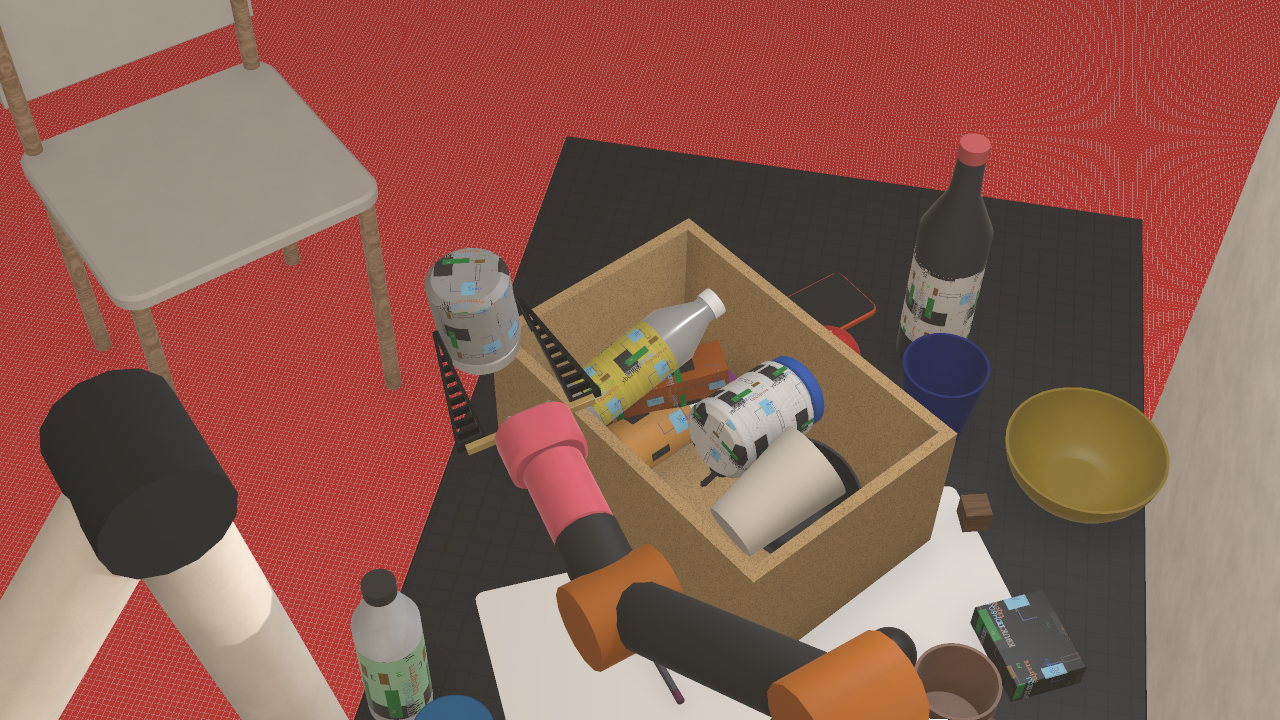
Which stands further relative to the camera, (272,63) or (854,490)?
(272,63)

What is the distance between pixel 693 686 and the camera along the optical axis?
4.898ft

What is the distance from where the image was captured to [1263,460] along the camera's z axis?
160.5 centimetres

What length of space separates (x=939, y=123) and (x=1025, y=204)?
4.587ft

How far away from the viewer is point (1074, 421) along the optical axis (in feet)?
5.52

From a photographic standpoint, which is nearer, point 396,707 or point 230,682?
point 230,682

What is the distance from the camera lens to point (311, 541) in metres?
2.58

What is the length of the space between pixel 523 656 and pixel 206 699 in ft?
3.45

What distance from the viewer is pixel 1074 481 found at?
165.7cm

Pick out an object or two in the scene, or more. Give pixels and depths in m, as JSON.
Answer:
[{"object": "box", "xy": [1028, 645], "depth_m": 1.494}, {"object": "cup", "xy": [777, 492], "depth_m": 1.442}]

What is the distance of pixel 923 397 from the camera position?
1.62 metres

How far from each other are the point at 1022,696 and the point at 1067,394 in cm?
34.7

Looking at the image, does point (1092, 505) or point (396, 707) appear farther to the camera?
point (1092, 505)

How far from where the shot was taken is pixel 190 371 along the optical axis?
9.251 feet

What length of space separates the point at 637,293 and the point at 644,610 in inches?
23.51

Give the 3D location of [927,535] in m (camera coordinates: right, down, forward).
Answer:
(0.289, 0.177, 1.596)

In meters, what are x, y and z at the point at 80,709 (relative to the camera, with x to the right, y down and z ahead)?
(-0.836, 0.522, 2.370)

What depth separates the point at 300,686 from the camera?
39.98 inches
